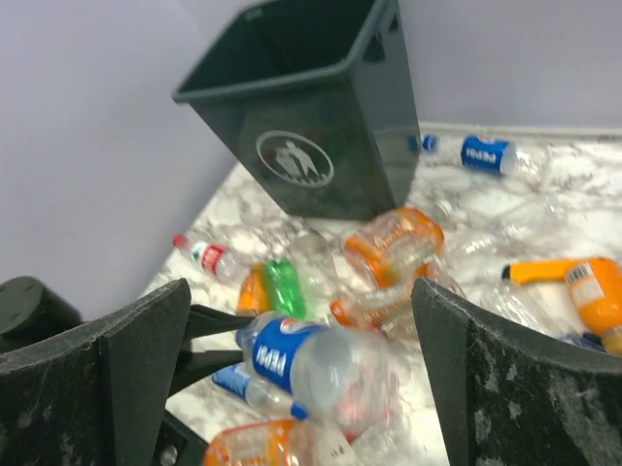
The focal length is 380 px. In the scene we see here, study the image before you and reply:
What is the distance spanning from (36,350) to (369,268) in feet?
1.744

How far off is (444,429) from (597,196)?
62.9cm

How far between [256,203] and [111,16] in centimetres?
47.8

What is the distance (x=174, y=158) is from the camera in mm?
929

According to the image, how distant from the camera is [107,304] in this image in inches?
33.98

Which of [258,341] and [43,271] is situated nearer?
[258,341]

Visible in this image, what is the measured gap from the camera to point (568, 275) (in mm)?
490

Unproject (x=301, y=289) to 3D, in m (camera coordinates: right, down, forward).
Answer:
(-0.023, 0.099, 0.702)

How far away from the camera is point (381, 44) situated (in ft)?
1.628

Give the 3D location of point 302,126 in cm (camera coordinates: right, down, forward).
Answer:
(-1.6, -15.5, 54.0)

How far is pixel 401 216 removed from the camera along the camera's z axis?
0.647 m

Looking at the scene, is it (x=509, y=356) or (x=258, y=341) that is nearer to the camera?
(x=509, y=356)

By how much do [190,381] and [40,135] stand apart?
2.003ft

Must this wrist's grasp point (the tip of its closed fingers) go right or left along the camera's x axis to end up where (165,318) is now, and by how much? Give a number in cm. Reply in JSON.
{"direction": "left", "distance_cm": 4.3}

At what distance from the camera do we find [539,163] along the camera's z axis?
656 millimetres

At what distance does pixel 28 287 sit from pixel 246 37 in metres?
0.573

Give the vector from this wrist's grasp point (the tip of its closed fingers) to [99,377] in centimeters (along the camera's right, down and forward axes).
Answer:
(-4.4, 1.4, -6.1)

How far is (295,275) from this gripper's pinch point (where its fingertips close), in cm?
54.0

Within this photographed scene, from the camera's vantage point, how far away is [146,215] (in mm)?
898

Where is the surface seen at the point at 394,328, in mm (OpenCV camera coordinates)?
(117, 136, 557)

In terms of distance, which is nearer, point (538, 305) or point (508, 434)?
point (508, 434)

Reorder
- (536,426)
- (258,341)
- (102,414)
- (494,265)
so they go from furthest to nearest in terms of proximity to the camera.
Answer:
(494,265) > (258,341) > (102,414) > (536,426)

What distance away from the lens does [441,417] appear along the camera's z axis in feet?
0.380

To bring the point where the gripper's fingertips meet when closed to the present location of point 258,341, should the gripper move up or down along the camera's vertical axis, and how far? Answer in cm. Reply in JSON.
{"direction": "down", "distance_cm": 7.0}

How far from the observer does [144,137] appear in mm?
859

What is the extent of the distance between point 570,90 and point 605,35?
0.324ft

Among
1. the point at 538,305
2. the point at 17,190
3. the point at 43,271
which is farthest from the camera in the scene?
the point at 43,271
